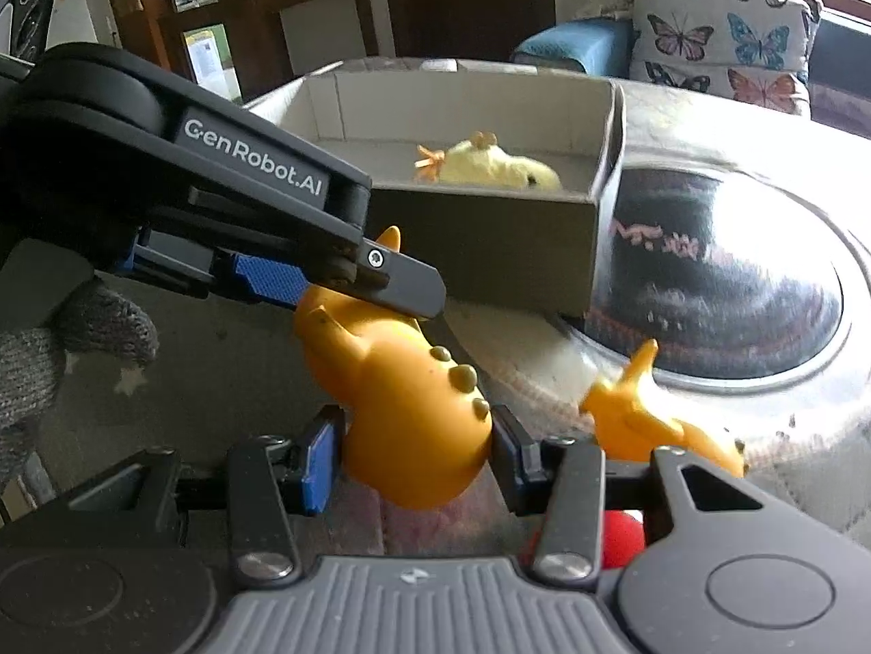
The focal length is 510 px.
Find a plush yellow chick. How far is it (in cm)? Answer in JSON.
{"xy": [476, 161], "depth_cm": 27.8}
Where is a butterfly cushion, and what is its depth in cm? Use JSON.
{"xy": [723, 38], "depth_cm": 117.3}
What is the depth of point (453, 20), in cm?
222.0
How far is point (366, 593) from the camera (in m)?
0.051
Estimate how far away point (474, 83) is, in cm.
37.6
